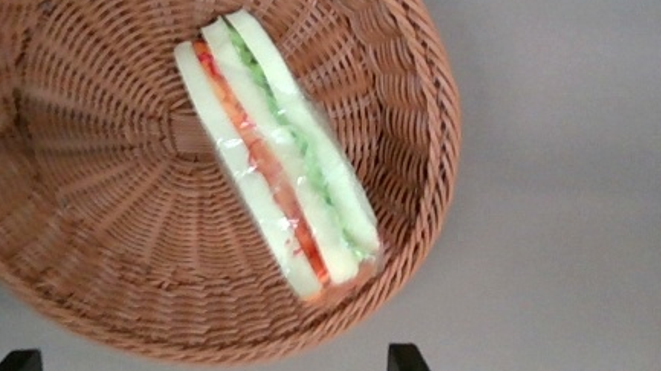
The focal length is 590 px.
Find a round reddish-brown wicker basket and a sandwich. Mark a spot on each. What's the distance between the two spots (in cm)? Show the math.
Round reddish-brown wicker basket: at (67, 156), depth ≈ 36.1 cm
Sandwich: at (301, 191), depth ≈ 26.6 cm
Offset in the image plane ≈ 14.3 cm
Depth offset = 36.1 - 26.6 = 9.5 cm
Straight-line distance = sqrt(offset in the image plane^2 + depth offset^2) = sqrt(14.3^2 + 9.5^2) = 17.2 cm
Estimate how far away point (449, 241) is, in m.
0.397
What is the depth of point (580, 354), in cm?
43.7
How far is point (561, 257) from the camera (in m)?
0.400
